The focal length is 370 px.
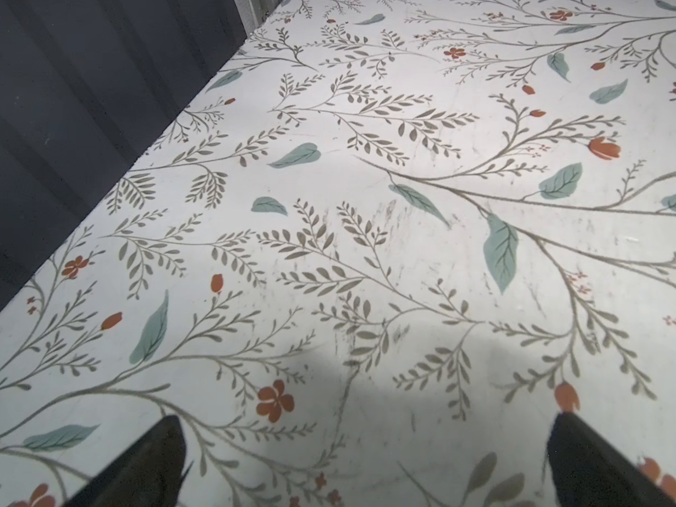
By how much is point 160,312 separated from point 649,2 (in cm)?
39.0

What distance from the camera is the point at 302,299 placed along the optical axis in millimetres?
173

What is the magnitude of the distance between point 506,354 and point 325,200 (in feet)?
0.38

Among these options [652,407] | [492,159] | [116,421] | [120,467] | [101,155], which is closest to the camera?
[120,467]

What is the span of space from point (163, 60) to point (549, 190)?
33.0 centimetres

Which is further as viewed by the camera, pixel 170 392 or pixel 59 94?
pixel 59 94

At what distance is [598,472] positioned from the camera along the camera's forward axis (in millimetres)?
74

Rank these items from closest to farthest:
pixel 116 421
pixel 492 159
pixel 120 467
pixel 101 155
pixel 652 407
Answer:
1. pixel 120 467
2. pixel 652 407
3. pixel 116 421
4. pixel 492 159
5. pixel 101 155

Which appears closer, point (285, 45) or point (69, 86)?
point (69, 86)

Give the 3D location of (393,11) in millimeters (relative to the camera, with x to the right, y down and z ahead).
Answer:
(50, -203, 315)

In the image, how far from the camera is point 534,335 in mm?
143

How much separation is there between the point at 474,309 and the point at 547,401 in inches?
1.57

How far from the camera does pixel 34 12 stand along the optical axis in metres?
0.24

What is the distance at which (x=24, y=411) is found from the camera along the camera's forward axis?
0.560 ft

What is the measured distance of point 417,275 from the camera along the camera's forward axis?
16.8 cm

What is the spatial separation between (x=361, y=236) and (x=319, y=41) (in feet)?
0.67

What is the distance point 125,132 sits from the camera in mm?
313

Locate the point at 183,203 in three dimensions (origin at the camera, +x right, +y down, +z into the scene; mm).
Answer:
(-90, -28, 225)

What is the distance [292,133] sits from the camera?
0.796ft

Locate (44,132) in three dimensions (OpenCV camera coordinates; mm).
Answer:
(-196, -77, 261)

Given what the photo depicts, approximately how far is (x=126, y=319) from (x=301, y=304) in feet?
0.28

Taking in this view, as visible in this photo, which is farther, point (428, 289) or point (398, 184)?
point (398, 184)

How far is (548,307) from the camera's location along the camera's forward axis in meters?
0.15
